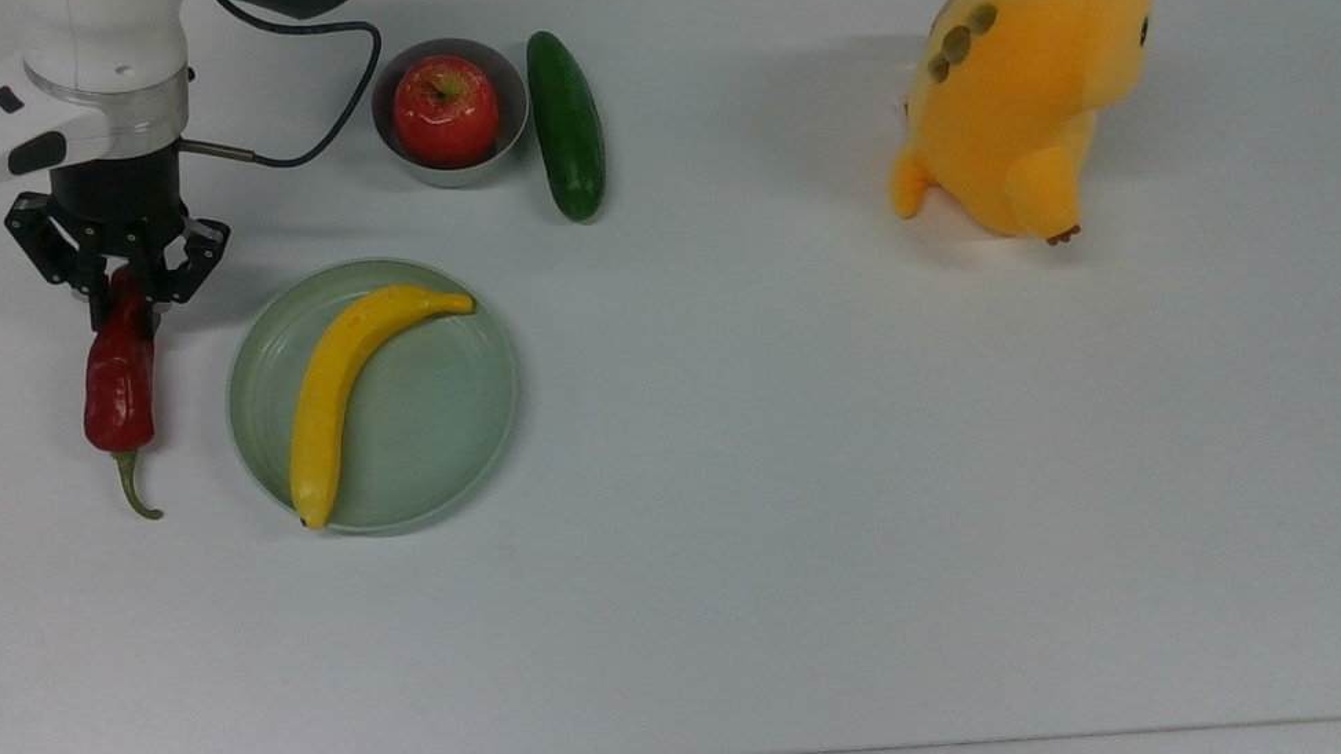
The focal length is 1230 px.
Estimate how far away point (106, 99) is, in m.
0.671
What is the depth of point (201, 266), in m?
0.794
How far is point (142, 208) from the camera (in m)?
0.742
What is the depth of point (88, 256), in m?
0.786
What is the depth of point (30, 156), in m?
0.667
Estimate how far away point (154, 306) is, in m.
0.828
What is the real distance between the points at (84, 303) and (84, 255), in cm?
5.7
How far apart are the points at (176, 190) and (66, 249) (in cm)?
10.8
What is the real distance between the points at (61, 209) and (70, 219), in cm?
0.9
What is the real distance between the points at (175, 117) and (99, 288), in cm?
17.4
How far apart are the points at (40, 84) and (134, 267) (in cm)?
15.5
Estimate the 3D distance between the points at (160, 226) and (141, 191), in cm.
4.6
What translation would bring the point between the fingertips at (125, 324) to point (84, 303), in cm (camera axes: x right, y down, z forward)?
-2.0, -1.5, -2.3
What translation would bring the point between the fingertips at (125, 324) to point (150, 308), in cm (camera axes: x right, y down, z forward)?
2.4, -1.1, -2.1
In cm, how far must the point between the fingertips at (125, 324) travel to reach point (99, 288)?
3.9
